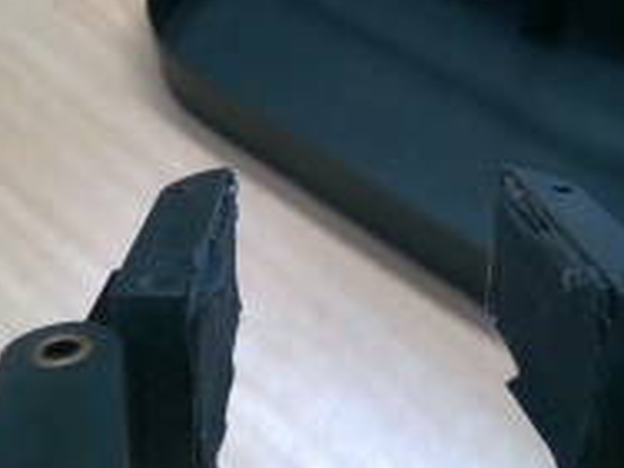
Q1. i need the depth for the point at (582, 439)
Answer in a sentence.
A1. The estimated depth of the point at (582, 439) from the camera is 0.077 m.

Q2. Along the viewing direction, how far away is the point at (492, 4)? Answer in a sentence.
A2. Along the camera's viewing axis, the point at (492, 4) is 0.342 m out.

Q3. Can you estimate how far the point at (283, 154) is from the point at (492, 4)? Answer in a sentence.
A3. The distance from the point at (492, 4) to the point at (283, 154) is 0.146 m.

Q4. Between the point at (247, 360) and the point at (217, 131), which is at greater depth? Answer in a sentence.
A4. Between the point at (217, 131) and the point at (247, 360), the one that lies farther from the camera is the point at (217, 131).

Q5. What depth does the camera see the point at (283, 154) at? Tell me briefly.
A5. The point at (283, 154) is at a depth of 0.269 m.

Q6. Let me know the depth of the point at (154, 360). Answer in a sentence.
A6. From the lens, the point at (154, 360) is about 0.074 m away.

Q7. What's the distance to the point at (87, 91) from the camera position? Answer in a sentence.
A7. Measured from the camera, the point at (87, 91) is 0.314 m away.

Q8. What's the straight distance from the point at (582, 439) over to the point at (247, 360)? Answer in a sentence.
A8. The estimated distance from the point at (247, 360) to the point at (582, 439) is 0.166 m.

